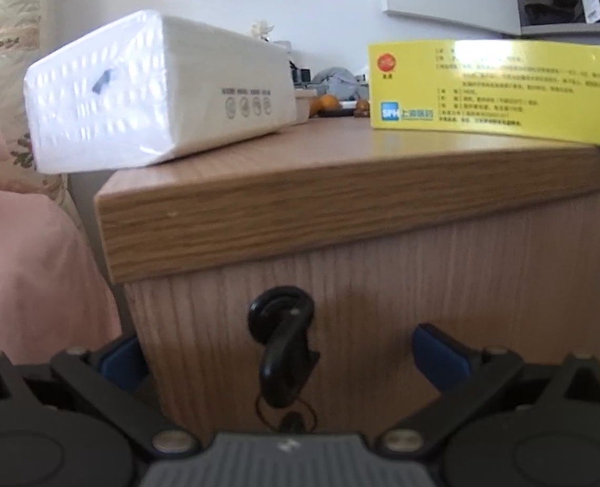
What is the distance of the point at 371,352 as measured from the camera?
0.150 m

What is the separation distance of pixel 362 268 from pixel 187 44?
105 mm

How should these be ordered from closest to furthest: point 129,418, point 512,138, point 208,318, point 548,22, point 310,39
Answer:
1. point 129,418
2. point 208,318
3. point 512,138
4. point 310,39
5. point 548,22

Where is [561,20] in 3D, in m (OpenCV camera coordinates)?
(0.549, -0.459, 0.575)

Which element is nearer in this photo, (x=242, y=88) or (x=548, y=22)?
(x=242, y=88)

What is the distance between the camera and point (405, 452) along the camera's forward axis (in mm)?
57

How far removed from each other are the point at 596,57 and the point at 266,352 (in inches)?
8.13

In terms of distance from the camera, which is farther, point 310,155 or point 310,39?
point 310,39

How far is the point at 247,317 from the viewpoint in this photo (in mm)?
125

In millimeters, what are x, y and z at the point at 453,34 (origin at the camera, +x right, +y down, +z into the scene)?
(296, -397, 627)

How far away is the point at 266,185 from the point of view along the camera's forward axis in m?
0.105

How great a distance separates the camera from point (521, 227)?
160 millimetres

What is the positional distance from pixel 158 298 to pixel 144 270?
0.014m

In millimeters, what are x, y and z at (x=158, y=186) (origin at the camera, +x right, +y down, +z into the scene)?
(-37, -15, 96)

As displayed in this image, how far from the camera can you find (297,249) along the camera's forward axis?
0.380ft

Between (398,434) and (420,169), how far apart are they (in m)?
0.086

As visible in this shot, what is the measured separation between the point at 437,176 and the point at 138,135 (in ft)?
0.350

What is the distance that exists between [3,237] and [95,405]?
0.694 feet

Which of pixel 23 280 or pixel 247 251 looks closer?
pixel 247 251

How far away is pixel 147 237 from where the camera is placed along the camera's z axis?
0.320 feet

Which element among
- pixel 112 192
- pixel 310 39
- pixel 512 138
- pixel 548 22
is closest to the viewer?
pixel 112 192

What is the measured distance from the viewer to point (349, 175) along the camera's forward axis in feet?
0.370

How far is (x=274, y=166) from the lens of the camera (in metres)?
0.111
